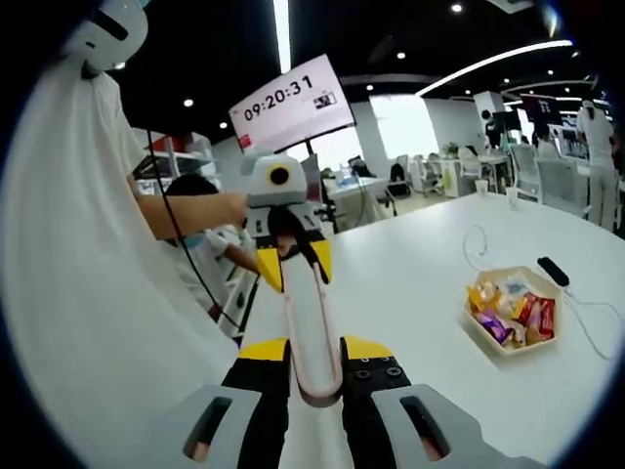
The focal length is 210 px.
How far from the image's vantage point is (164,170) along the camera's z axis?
6.419ft

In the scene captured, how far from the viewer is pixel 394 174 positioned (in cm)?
246.8

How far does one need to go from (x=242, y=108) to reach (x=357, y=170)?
388.8 centimetres

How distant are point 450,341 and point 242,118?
1.163 metres

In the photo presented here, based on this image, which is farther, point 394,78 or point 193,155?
point 394,78

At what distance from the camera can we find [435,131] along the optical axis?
4301 mm

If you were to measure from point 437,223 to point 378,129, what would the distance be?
479.6 cm

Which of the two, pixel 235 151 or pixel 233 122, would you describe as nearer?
pixel 233 122

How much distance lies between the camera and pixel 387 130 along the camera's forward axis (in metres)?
4.441

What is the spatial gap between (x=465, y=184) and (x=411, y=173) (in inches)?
62.23

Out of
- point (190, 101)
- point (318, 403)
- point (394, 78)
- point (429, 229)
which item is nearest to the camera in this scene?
point (318, 403)

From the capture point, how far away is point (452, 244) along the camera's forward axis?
19.50 inches

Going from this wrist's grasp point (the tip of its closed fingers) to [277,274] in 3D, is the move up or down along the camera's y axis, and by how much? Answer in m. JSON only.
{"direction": "up", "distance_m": 0.026}

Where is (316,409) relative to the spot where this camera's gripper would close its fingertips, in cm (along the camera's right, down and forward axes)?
(-1.1, 16.8, 8.0)

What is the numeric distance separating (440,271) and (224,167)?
5.016 meters

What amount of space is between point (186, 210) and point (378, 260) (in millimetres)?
486

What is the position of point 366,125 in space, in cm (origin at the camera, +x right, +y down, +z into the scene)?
(124.3, -287.2, 443.5)

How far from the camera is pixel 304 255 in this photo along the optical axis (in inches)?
9.32

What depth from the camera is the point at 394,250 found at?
1.892 ft

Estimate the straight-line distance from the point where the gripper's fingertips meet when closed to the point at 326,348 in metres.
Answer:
0.225

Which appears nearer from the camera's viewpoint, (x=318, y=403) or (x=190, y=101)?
(x=318, y=403)

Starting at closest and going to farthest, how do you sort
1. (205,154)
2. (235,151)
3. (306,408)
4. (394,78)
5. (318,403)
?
(318,403)
(306,408)
(205,154)
(394,78)
(235,151)

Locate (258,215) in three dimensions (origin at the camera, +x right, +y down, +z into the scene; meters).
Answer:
(-0.073, -0.033, 0.252)

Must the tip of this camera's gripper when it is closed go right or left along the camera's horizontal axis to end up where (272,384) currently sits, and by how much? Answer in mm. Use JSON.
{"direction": "left", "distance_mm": 27}

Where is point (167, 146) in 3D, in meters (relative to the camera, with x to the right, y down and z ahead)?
(-1.677, -1.080, 1.701)

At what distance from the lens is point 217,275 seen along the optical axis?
773 mm

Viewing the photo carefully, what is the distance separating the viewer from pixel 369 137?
14.823 ft
